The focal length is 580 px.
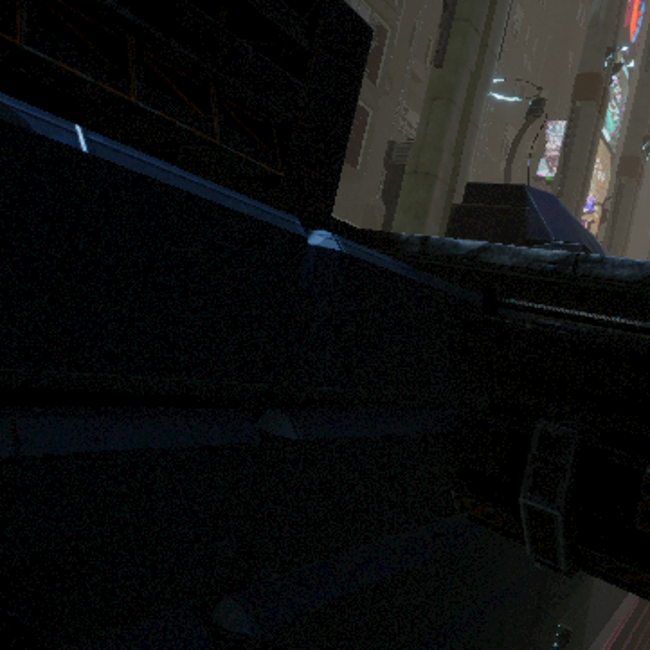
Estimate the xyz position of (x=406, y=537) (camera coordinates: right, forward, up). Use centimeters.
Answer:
(57, 459, -156)

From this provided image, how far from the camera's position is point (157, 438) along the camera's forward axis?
7.09 ft

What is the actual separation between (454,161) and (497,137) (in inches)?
835

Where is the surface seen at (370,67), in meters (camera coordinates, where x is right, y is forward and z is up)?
(1.52, 19.56, 8.96)

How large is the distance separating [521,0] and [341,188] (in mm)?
19269

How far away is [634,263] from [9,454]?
2815mm

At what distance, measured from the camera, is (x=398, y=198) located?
43.8ft

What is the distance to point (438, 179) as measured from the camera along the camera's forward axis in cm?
1310

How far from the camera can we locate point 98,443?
6.35ft

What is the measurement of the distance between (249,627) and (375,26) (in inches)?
800

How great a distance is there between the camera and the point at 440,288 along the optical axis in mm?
3850

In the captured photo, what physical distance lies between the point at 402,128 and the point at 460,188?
13.8 m

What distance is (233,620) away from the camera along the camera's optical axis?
9.53 ft

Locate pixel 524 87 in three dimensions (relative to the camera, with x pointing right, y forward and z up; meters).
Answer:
(11.84, 35.23, 14.41)

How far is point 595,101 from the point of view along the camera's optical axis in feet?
71.1

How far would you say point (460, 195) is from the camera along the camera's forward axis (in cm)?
1415

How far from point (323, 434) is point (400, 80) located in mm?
23603

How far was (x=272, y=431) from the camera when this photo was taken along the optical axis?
2.86 m
